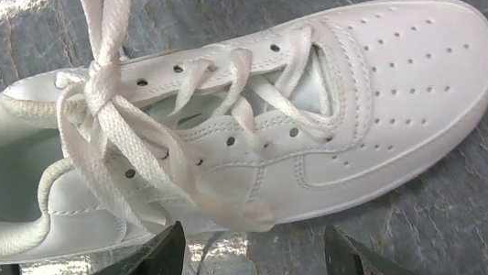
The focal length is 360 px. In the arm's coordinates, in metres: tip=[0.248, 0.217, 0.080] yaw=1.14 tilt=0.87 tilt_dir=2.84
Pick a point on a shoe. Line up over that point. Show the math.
Shoe: pixel (303, 118)
Going straight down, the gripper lands at: (259, 233)
Offset right in the image ≈ 0.021 m
Offset up in the image ≈ 0.047 m
Image right, in the arm's axes = (cos(yaw), sin(yaw)) = (cos(1.14), sin(1.14)) = (0.418, 0.909)
Image up, in the arm's axes = (-sin(yaw), cos(yaw)) = (-0.909, 0.418)
Move = offset right × image right + offset up × image up = 0.021 × (0.418, 0.909) + 0.047 × (-0.909, 0.418) = (-0.034, 0.039) m
New position = tip + move = (0.248, 0.217) + (-0.034, 0.039) = (0.214, 0.256) m
Length of the move = √((-0.034)² + 0.039²) = 0.052 m
Lined up already (within 0.02 m)? 0.052 ≥ 0.02, so no
